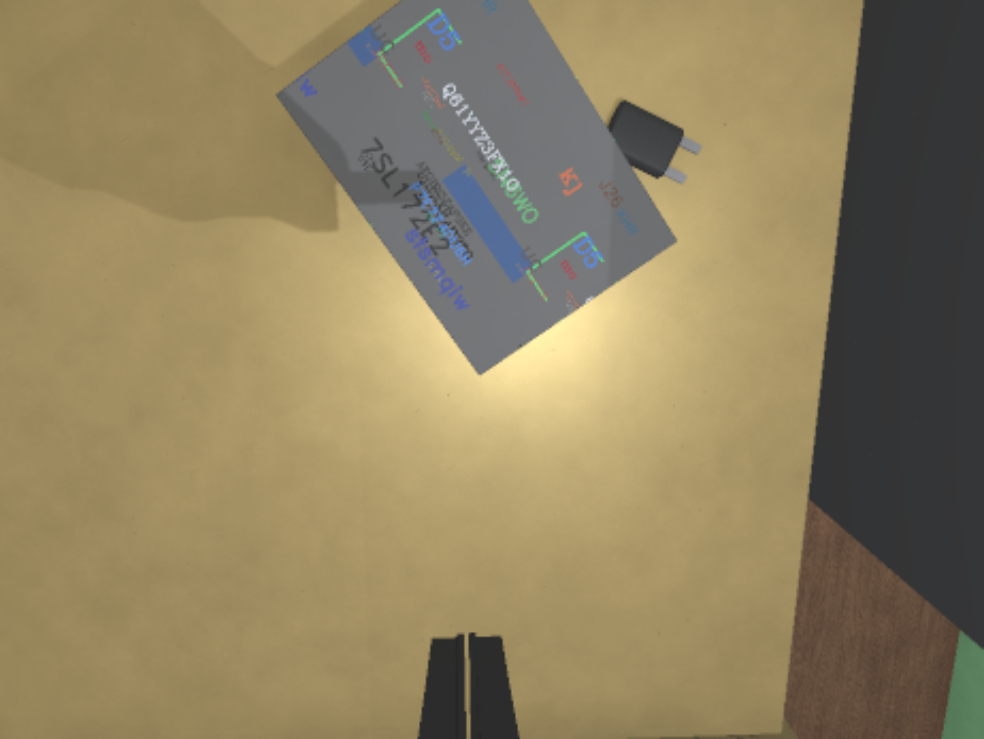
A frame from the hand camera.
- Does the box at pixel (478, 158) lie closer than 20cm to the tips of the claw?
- no
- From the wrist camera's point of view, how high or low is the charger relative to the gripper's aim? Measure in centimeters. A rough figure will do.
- up 11cm
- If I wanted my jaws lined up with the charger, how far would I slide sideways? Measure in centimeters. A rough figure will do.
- right 13cm
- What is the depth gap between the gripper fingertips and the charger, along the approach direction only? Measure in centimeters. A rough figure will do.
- 35cm
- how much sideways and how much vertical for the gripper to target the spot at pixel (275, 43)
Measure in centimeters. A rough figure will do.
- left 12cm / up 18cm
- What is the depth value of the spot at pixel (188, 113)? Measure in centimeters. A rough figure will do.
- 45cm
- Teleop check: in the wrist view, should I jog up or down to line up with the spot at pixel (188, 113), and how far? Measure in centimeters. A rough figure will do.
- up 13cm
